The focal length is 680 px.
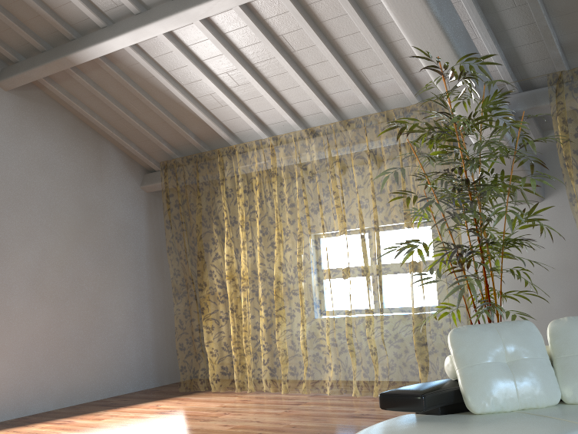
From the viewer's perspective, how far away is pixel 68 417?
20.9ft

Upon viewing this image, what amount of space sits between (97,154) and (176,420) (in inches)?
132

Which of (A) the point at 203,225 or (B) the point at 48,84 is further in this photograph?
(A) the point at 203,225

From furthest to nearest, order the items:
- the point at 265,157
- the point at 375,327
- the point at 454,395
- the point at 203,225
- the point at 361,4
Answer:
the point at 203,225 → the point at 265,157 → the point at 375,327 → the point at 361,4 → the point at 454,395

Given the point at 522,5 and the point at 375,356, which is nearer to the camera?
the point at 522,5

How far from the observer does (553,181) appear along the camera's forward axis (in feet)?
20.0

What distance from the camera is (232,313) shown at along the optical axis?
25275mm

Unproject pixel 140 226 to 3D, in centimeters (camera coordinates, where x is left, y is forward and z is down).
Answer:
(175, 814, 11)

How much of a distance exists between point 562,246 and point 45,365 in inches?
202

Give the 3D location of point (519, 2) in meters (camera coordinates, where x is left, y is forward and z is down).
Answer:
(-1.69, 4.95, -1.57)

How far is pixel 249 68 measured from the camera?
20.4ft

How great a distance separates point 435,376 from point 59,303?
800 cm

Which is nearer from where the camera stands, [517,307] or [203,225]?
[517,307]

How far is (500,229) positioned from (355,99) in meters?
1.85

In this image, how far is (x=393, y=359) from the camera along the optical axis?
13851mm

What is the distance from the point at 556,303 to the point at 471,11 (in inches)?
107

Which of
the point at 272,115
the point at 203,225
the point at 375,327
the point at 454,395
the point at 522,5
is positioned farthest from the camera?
the point at 203,225

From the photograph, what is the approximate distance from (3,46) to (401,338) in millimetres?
9648

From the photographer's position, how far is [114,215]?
786 centimetres

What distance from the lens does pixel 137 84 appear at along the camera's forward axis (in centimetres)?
683

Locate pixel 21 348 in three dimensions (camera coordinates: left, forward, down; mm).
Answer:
(2589, 6727, 1276)

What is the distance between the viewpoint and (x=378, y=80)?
603 centimetres

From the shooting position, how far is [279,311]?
2318cm
